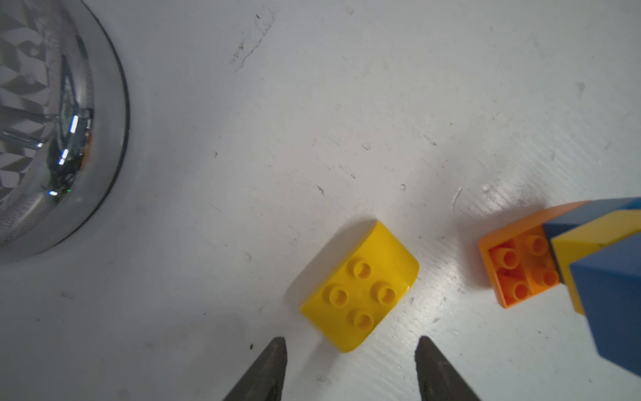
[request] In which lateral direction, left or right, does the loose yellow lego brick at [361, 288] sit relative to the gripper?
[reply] Right.
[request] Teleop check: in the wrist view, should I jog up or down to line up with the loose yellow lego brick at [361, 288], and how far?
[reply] 0.010m up.
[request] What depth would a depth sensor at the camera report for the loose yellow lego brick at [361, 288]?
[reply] 0.106m.
